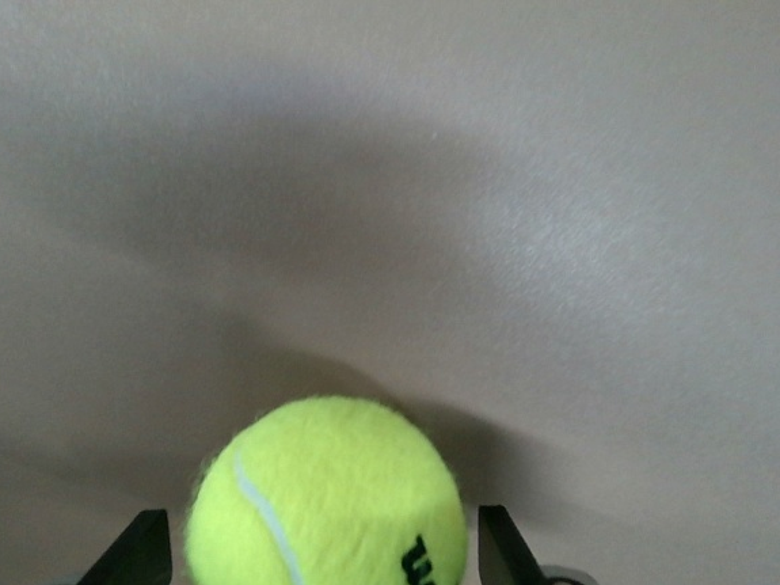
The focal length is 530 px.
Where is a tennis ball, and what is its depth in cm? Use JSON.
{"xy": [327, 535], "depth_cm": 10.3}
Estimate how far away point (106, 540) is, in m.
0.17
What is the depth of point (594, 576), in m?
0.16
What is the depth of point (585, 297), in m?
0.14
